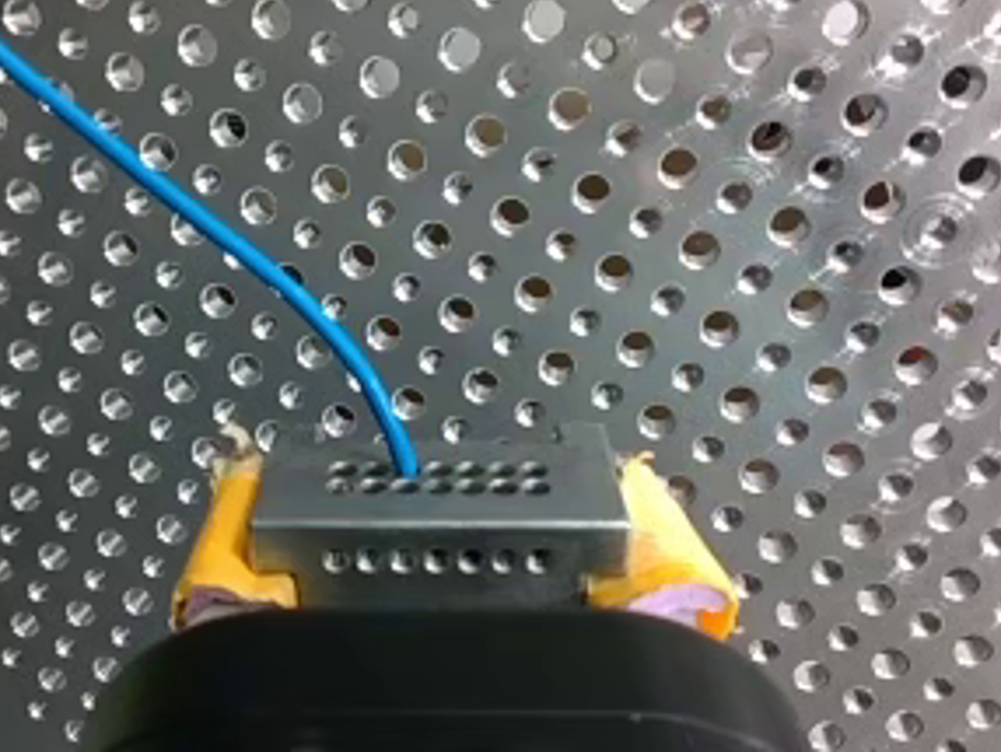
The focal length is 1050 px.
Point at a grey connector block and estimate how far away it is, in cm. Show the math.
Position in the image: (484, 533)
Edges: (252, 533), (626, 512)
Size in the image = sqrt((626 - 252)**2 + (533 - 512)**2) = 375 px
True size ~ 4.0 cm
Depth = focal length * true size / size in the image = 1050 * 4.0 / 375 = 11.2 cm
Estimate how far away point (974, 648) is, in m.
0.271
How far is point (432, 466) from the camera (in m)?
0.121
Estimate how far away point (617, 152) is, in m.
0.243
